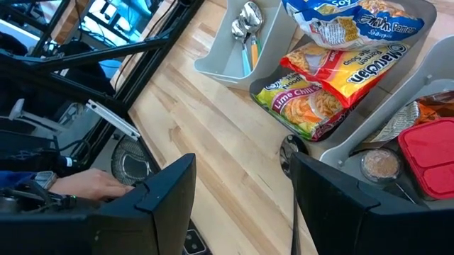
Query: Relative to the red-lidded container at (x=426, y=140), is the camera's pointing error a rightward one? Return JSON.
Result: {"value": "no"}
Query: Looking at a transparency of this image from the side where it reads correctly, is the red-lidded container at (x=426, y=140) to the left or right? Return JSON.
Result: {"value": "right"}
